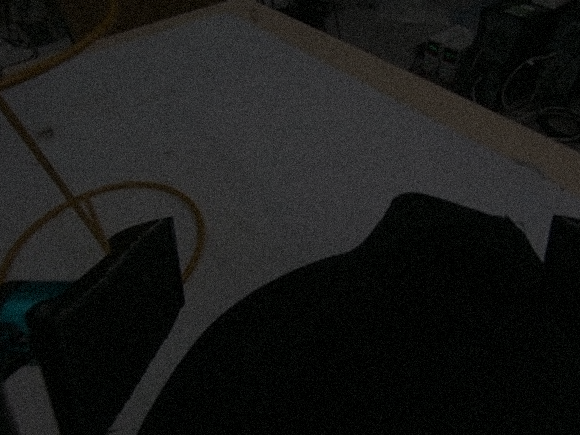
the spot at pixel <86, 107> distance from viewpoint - 49.2 cm.
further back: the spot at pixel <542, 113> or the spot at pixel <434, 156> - The spot at pixel <542, 113>.
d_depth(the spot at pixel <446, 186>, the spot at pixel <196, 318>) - 6.8 cm.
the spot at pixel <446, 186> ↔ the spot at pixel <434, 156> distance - 4.2 cm.
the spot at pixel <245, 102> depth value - 47.3 cm.
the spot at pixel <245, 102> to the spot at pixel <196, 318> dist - 28.2 cm.
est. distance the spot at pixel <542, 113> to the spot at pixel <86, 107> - 163.4 cm.
